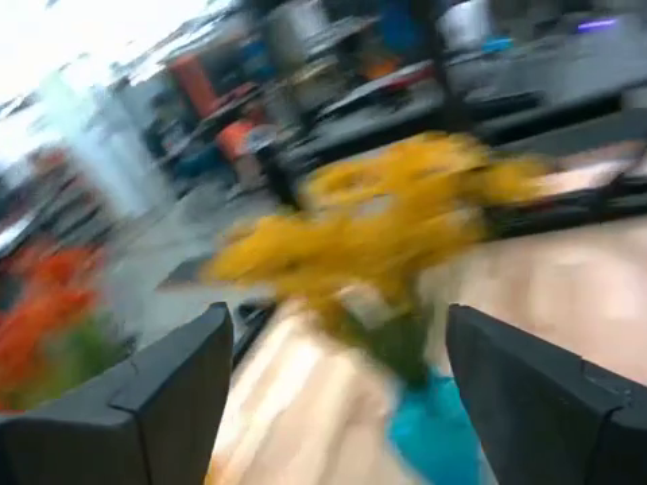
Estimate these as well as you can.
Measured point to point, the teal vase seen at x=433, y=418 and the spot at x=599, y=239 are 39.8 centimeters apart.
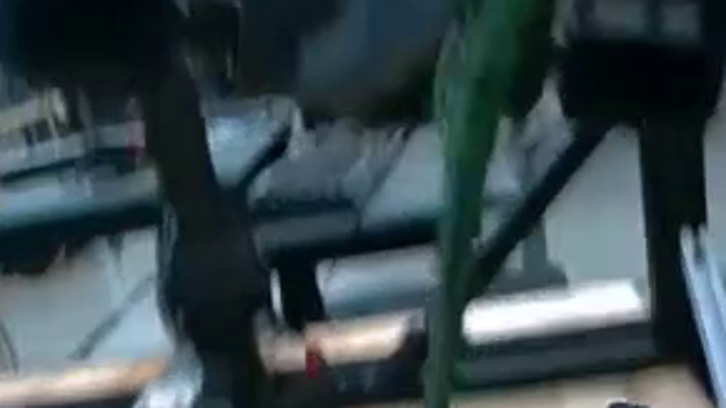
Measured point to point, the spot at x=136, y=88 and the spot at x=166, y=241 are 43.2 centimeters apart.
